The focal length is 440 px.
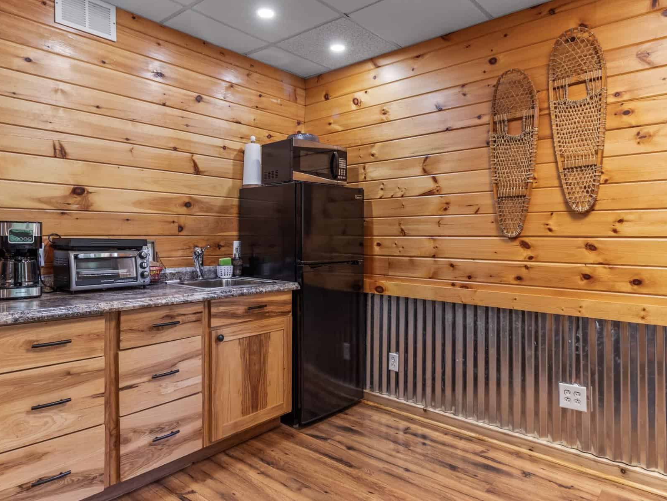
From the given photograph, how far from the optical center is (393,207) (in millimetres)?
3129

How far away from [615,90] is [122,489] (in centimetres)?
306

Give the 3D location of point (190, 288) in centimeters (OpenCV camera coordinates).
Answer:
(-82, 22, 251)

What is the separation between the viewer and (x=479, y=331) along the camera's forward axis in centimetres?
272

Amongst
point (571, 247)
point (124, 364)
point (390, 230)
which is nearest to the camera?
point (124, 364)

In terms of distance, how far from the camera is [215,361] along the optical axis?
234 centimetres

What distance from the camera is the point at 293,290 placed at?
2754 millimetres

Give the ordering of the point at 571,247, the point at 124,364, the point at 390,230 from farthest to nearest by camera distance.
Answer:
1. the point at 390,230
2. the point at 571,247
3. the point at 124,364

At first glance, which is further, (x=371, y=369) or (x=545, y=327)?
(x=371, y=369)

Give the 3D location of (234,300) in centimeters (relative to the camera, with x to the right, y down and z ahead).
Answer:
(-55, 28, 243)

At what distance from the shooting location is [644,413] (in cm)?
216

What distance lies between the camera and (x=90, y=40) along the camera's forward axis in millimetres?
2430

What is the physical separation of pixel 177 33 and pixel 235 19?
1.45 ft

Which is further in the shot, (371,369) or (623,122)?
(371,369)

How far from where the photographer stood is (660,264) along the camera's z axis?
2129 millimetres

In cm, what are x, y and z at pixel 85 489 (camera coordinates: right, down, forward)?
(-104, 100, 183)

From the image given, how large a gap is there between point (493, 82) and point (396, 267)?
4.34 ft

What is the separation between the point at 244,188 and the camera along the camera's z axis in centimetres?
318

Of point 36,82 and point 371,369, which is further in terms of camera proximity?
point 371,369

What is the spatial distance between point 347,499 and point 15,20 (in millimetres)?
2804

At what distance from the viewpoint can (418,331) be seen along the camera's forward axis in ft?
9.80

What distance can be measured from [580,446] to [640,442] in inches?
11.0

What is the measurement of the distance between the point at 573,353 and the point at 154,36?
9.97 ft
